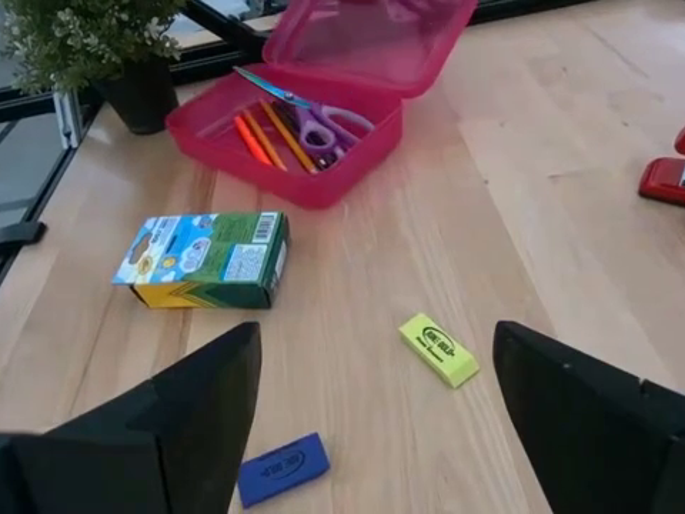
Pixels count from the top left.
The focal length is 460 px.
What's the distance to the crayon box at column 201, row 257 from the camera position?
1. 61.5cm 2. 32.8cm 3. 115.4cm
2.

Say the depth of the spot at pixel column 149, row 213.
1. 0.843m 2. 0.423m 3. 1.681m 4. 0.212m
2.

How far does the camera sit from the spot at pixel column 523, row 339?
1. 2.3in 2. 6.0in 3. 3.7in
3.

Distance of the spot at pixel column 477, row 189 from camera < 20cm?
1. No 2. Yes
1.

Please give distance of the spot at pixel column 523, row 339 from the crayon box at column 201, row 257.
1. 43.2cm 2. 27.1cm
2.

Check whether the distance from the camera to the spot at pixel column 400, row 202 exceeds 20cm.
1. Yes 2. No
1.

